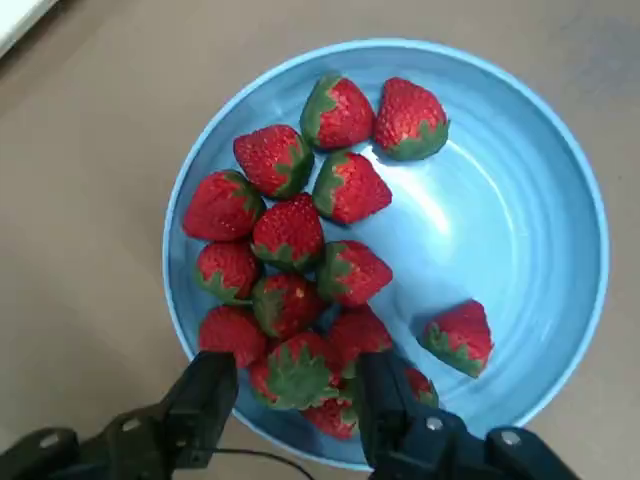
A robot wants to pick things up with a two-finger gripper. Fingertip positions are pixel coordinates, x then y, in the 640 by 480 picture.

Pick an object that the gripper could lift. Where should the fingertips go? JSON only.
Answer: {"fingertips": [[409, 305], [498, 360]]}

